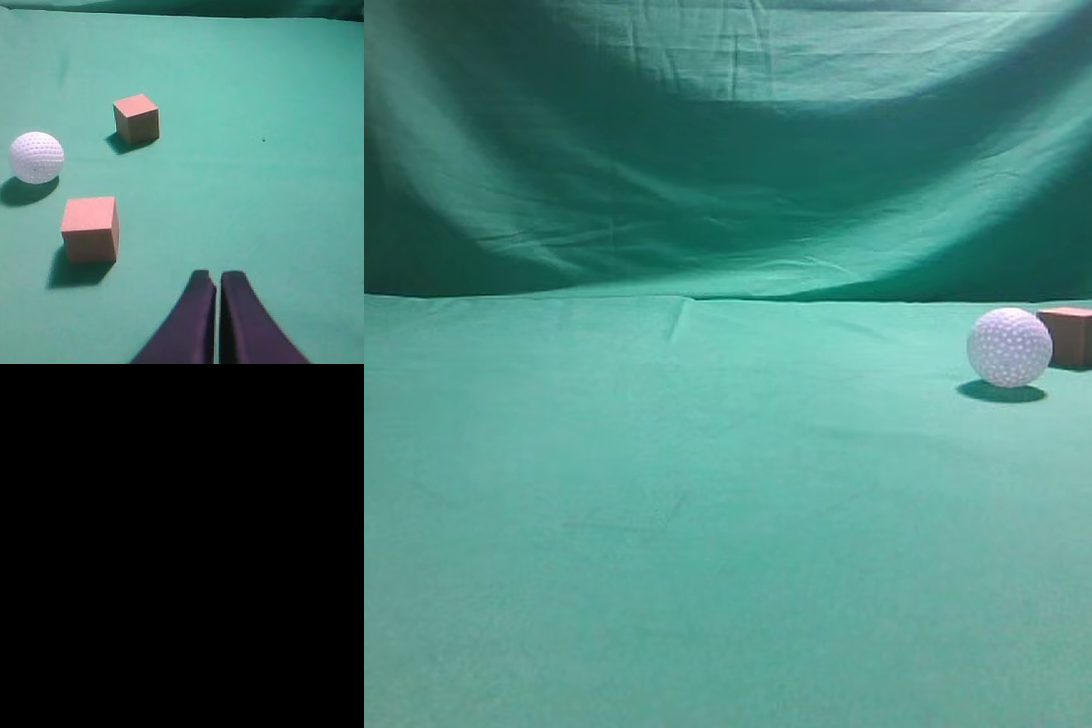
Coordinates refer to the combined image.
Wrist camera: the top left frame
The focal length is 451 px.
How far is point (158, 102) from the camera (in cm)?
45.3
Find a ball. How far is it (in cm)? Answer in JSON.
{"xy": [37, 157], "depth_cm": 32.6}
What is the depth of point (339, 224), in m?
0.320
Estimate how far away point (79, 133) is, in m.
0.405
